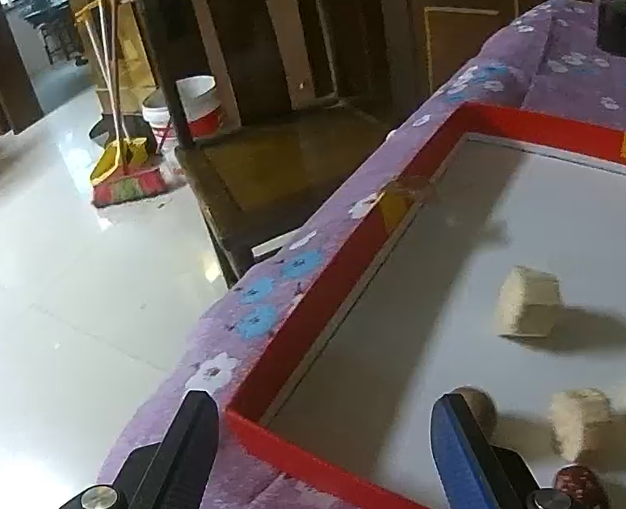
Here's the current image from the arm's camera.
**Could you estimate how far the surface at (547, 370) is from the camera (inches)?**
About 7.2 inches.

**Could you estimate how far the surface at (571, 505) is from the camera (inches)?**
About 2.7 inches.

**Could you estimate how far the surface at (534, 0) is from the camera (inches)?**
About 45.6 inches.

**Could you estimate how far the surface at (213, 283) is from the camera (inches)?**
About 58.1 inches.

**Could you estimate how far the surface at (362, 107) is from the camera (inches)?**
About 41.1 inches.

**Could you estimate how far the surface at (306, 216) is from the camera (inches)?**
About 31.2 inches.

